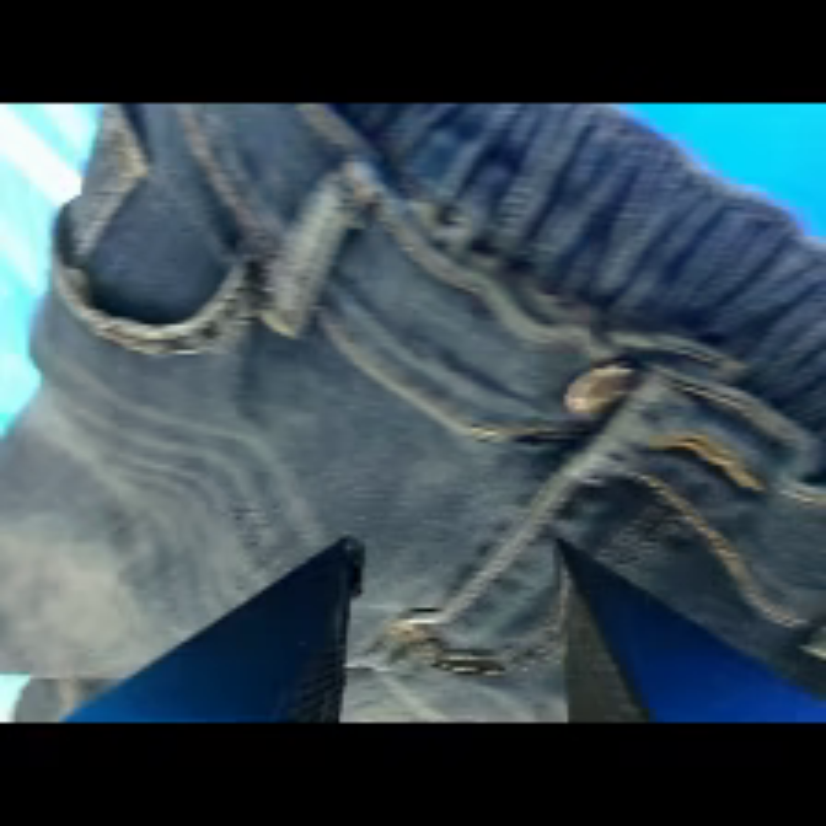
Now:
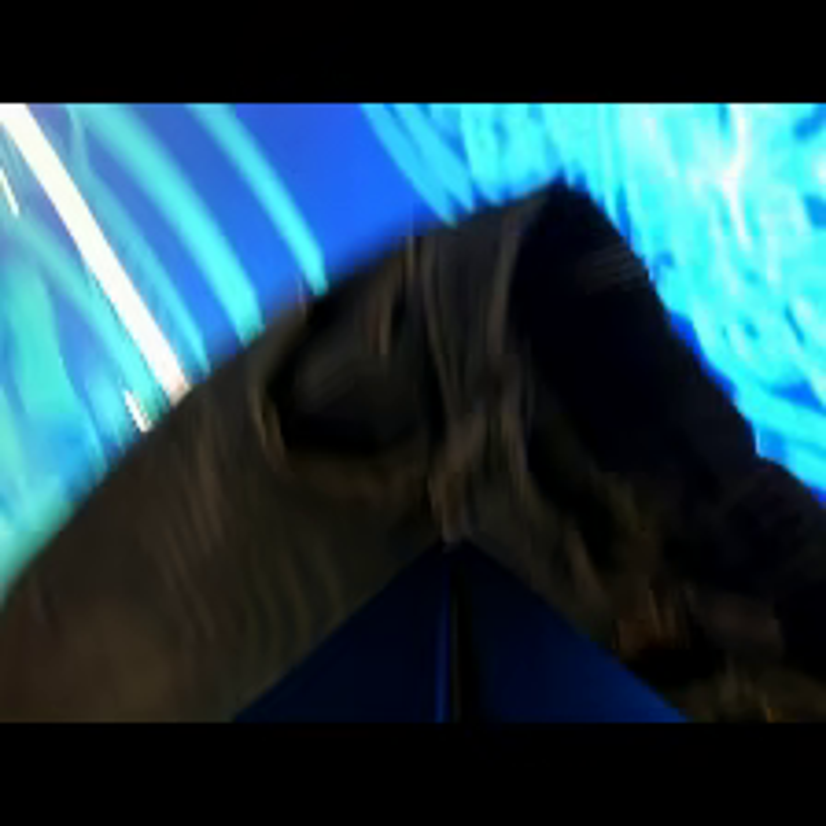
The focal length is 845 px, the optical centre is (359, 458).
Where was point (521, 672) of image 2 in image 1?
on the gripper
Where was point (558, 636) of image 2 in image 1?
on the gripper
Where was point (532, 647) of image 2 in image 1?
on the gripper
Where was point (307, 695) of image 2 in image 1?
on the gripper
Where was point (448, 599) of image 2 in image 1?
on the gripper
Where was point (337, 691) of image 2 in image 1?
on the gripper
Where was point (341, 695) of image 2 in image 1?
on the gripper
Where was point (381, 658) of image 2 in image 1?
on the gripper
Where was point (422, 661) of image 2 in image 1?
on the gripper
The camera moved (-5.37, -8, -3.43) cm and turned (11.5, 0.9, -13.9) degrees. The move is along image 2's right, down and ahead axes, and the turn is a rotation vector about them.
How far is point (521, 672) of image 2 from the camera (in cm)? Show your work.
Same point in image 1: it moves with the camera, so can't triangulate
Estimated depth ≈ 11.0 cm
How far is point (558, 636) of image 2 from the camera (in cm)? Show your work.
Same point in image 1: it moves with the camera, so can't triangulate
Estimated depth ≈ 12.0 cm
